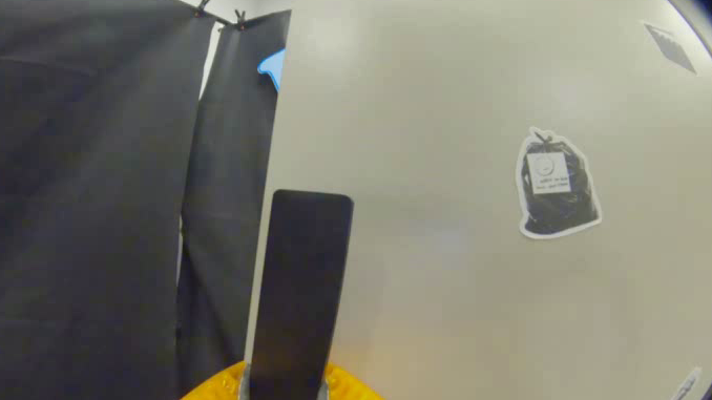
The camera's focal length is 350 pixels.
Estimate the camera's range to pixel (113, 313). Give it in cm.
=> Approximately 64.1 cm
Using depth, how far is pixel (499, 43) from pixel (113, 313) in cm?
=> Approximately 94.7 cm
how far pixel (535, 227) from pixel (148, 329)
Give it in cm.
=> Approximately 95.1 cm
